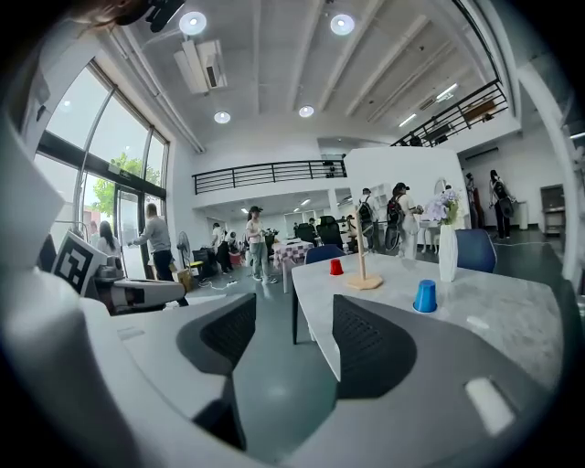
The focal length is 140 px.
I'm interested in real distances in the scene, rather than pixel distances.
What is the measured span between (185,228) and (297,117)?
625.3cm

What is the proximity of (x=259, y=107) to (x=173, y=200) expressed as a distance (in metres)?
4.721

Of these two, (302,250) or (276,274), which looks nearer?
(302,250)

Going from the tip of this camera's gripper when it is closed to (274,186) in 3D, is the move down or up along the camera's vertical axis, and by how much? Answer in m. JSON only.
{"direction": "up", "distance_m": 1.556}

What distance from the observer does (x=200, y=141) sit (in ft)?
14.717

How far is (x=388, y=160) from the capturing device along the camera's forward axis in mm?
3176

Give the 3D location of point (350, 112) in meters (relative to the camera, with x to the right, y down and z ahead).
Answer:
(2.704, -5.394, 5.103)

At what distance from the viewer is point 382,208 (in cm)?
360.6

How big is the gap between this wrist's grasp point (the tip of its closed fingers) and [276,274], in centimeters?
321.5

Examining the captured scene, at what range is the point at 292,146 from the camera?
516.9 cm

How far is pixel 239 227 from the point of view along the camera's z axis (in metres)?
6.891

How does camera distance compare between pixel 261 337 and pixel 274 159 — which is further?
pixel 274 159

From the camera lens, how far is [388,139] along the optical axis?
583.4 cm

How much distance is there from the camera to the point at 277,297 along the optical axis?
6.601 ft

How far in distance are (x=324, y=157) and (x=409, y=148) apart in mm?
4477

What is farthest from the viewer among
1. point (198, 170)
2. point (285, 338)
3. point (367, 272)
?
point (198, 170)

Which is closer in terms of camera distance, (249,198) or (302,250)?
(302,250)

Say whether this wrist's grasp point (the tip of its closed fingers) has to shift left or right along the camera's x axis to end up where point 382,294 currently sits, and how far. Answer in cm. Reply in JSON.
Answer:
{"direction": "right", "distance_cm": 32.6}

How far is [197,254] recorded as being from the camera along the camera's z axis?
3553 millimetres

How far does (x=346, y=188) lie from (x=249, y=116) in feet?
16.848

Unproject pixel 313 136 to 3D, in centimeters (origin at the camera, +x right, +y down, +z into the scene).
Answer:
(91.0, -395.2, 534.1)

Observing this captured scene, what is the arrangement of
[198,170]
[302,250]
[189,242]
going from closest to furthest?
[302,250] < [189,242] < [198,170]

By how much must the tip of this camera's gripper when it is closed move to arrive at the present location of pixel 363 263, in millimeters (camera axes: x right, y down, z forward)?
(310, 104, 440)

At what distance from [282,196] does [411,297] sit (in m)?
5.135

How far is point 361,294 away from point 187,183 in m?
5.665

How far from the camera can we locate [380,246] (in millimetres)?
3440

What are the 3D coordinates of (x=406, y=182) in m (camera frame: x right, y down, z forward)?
(2.875, -1.144, 2.832)
